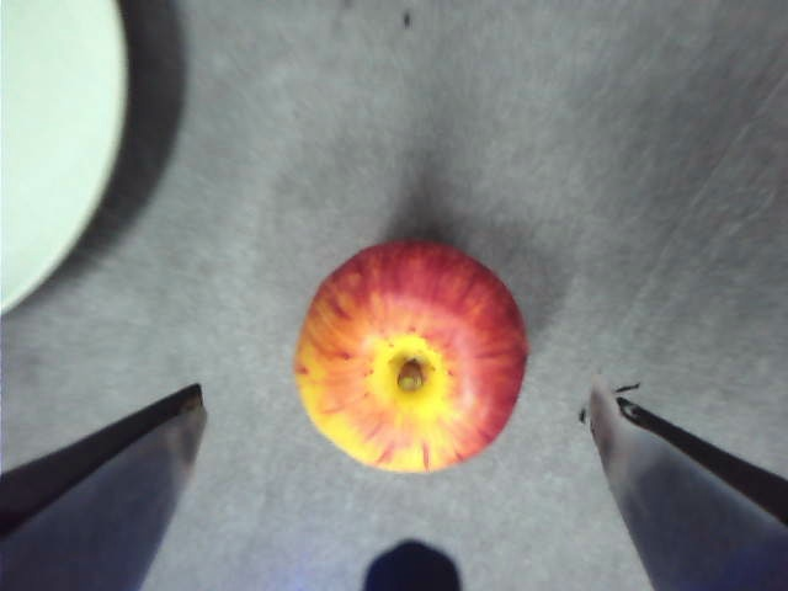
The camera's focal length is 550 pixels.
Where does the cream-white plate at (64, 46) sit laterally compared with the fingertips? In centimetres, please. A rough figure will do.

13 centimetres to the left

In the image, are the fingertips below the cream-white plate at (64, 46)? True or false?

true

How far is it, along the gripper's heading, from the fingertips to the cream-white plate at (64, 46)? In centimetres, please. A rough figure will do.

12 centimetres

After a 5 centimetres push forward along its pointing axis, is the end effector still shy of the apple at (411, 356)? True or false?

false

